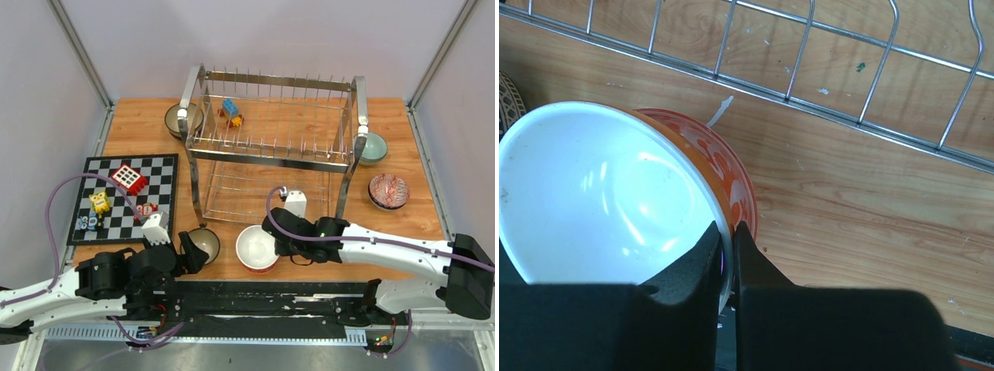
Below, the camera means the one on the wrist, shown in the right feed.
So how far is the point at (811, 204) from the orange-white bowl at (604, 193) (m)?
Around 0.130 metres.
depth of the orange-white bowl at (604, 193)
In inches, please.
Around 7.1 inches.
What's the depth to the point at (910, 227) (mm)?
Around 217 millimetres.
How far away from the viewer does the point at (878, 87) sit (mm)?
Around 199 millimetres.
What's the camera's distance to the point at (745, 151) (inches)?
Around 8.9 inches.
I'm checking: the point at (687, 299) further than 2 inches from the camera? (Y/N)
Y.
